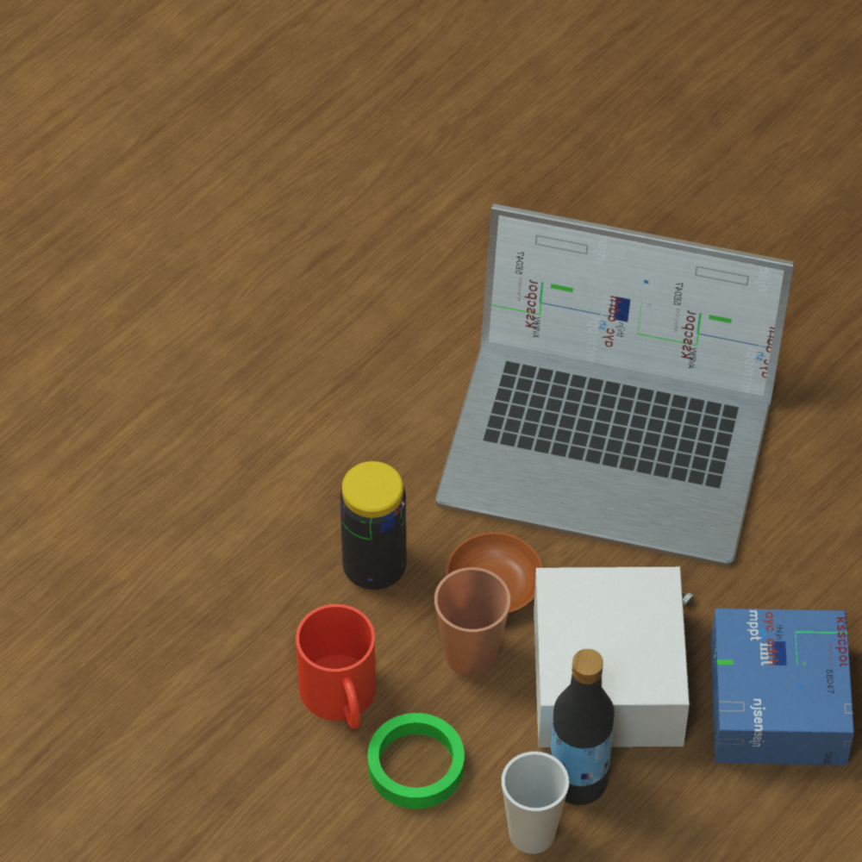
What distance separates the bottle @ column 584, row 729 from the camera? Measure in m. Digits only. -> 3.10
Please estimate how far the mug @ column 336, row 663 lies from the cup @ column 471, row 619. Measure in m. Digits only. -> 0.15
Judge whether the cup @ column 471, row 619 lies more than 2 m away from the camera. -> yes
